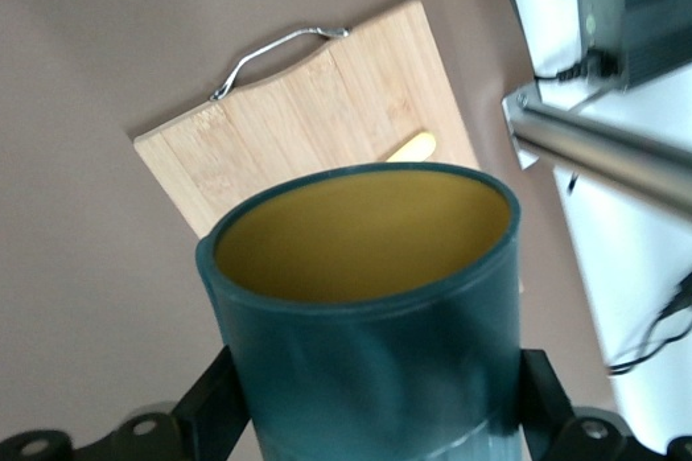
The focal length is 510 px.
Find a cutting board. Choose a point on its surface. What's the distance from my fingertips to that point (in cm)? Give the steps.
Where the fingertips would meet: pixel (385, 382), depth ≈ 16.4 cm
Cutting board: pixel (374, 90), depth ≈ 41.1 cm
Ahead = object depth − fingertip depth = 41.1 − 16.4 = 24.7 cm
Right of the fingertips ≈ -2.4 cm
Down from the fingertips ≈ -14.1 cm
Distance = √(ahead² + right² + down²) = √(24.7² + (-2.4)² + (-14.1)²) = 28.5 cm
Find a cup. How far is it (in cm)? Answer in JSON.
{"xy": [362, 283], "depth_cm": 16.6}
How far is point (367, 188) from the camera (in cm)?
15.9
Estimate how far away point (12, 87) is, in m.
0.32
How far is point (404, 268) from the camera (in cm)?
16.4
